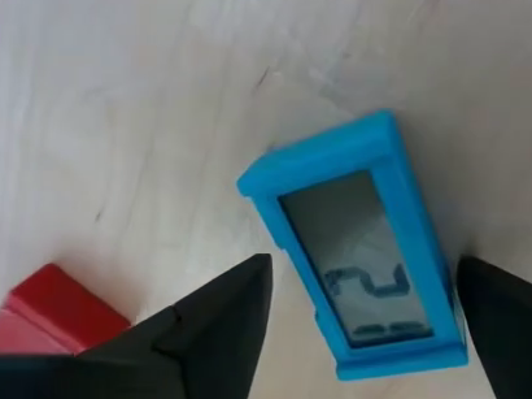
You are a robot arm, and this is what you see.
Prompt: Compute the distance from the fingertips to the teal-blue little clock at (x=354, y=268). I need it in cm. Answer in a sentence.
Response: Distance is 1.5 cm.

